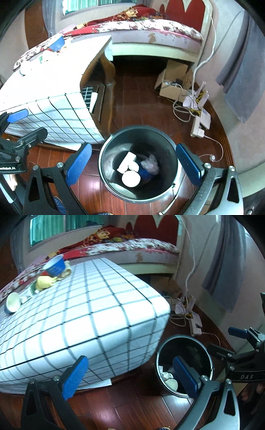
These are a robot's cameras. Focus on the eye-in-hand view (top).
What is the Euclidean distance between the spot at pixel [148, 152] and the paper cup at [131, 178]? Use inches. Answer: about 5.7 in
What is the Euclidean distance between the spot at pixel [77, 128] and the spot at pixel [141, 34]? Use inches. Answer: about 26.0 in
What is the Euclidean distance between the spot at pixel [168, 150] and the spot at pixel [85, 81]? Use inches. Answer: about 12.4 in
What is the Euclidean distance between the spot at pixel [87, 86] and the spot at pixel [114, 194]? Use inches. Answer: about 28.2 in
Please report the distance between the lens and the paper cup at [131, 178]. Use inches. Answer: about 13.5 in
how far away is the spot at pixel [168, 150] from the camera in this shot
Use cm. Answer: about 31.4 cm
